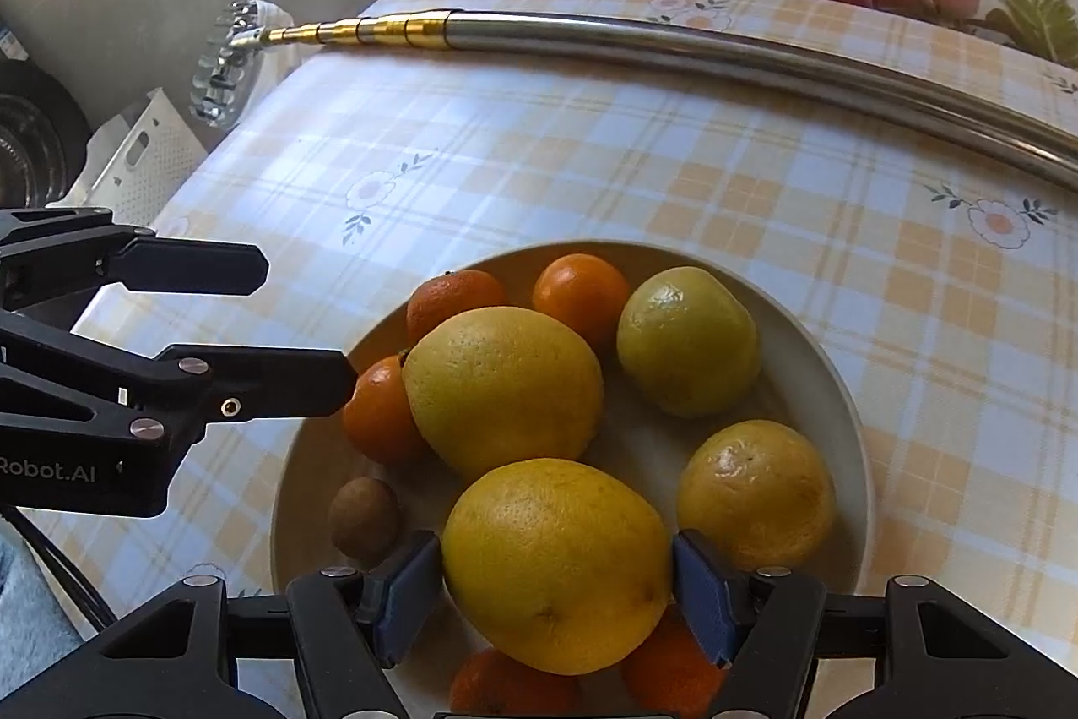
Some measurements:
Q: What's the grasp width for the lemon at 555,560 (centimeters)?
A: 5.0 centimeters
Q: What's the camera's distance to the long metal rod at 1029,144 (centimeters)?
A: 21.8 centimeters
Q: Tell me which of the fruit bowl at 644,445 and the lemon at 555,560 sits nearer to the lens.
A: The lemon
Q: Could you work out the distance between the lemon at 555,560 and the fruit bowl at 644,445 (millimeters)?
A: 100 millimeters
